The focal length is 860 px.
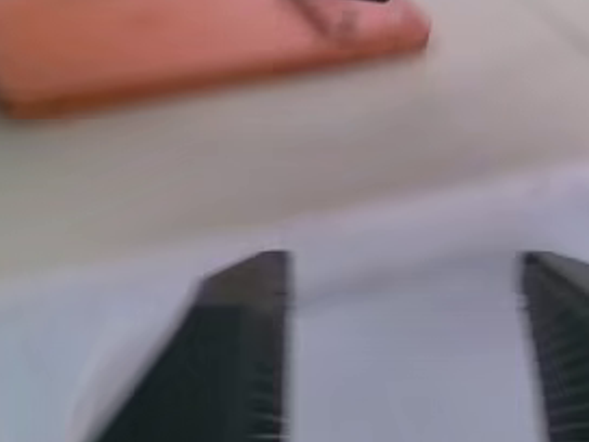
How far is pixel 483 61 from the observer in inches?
12.73

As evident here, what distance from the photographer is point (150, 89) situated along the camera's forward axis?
290 millimetres

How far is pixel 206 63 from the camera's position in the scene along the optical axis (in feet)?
0.98

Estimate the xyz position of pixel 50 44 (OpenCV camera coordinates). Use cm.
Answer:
(-8.5, -6.2, 30.2)

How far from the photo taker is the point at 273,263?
0.308 ft

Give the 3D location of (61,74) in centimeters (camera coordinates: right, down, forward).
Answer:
(-7.7, -4.9, 28.8)

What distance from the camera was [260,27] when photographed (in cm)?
32.0

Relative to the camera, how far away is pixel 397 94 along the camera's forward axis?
0.999 feet

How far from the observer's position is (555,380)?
8.5 cm

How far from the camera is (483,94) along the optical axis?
307 millimetres

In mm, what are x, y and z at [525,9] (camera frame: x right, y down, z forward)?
(98, -89, 357)

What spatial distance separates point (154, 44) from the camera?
30.7 cm
